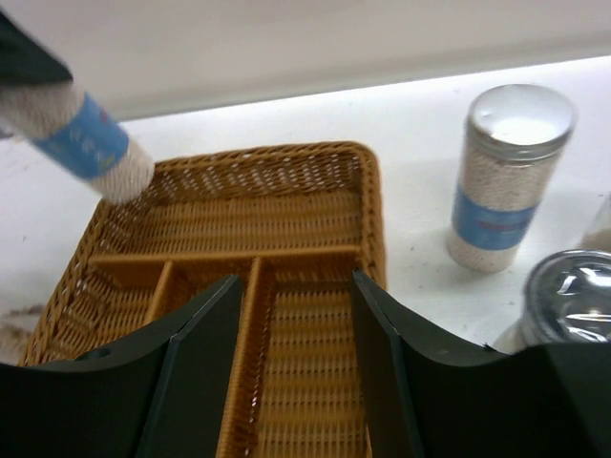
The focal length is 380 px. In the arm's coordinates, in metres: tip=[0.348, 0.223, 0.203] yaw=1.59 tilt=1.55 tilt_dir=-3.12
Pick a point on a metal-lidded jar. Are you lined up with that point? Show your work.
Metal-lidded jar: at (572, 291)
Where the gripper would land if it went straight down: (353, 398)
Gap right in the picture ≈ 0.122 m
Gap up in the picture ≈ 0.009 m
Picture right, in the arm's axes = (cos(yaw), sin(yaw)) = (cos(1.59), sin(1.59)) = (-0.019, 1.000)
Picture up, in the arm's axes = (-sin(yaw), cos(yaw)) = (-1.000, -0.019)
Move = gap right × picture right + gap up × picture up = 0.122 × (-0.019, 1.000) + 0.009 × (-1.000, -0.019) = (-0.011, 0.122) m
Target = tip + move = (0.348, 0.223) + (-0.011, 0.122) = (0.337, 0.345) m
Length of the move = √((-0.011)² + 0.122²) = 0.122 m
Lined up (within 0.02 m)? 0.122 ≥ 0.02, so no
